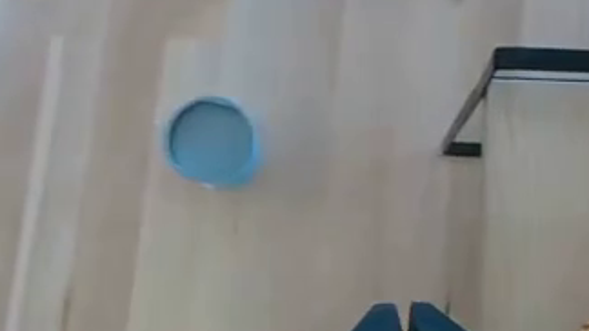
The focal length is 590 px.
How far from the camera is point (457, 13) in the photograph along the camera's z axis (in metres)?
0.473

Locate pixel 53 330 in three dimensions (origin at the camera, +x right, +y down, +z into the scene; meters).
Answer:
(-0.182, 0.126, 0.452)

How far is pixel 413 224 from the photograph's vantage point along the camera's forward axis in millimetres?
440

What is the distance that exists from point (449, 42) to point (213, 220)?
232mm

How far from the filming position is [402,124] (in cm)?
45.8

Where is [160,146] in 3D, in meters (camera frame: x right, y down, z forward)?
(-0.103, -0.014, 0.475)

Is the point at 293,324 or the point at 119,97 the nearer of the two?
the point at 293,324

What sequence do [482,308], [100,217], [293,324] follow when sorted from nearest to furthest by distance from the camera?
1. [482,308]
2. [293,324]
3. [100,217]

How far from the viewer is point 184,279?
1.476 ft

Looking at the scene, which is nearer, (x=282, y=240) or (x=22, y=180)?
(x=282, y=240)

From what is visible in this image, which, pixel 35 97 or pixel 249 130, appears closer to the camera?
pixel 249 130

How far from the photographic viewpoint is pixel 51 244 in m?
0.467

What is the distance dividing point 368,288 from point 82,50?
0.297m

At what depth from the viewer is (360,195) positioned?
0.450 meters

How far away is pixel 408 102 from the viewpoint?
0.461 meters

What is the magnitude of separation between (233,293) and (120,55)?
212mm

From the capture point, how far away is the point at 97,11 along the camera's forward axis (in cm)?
50.5

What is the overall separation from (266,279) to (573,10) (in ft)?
1.055

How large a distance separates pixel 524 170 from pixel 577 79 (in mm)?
55

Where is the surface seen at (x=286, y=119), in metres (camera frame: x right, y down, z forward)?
(-0.005, -0.035, 0.469)

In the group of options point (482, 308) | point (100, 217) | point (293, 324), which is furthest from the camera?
point (100, 217)

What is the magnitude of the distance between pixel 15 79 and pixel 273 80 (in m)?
0.208

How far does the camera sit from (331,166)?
0.457 meters
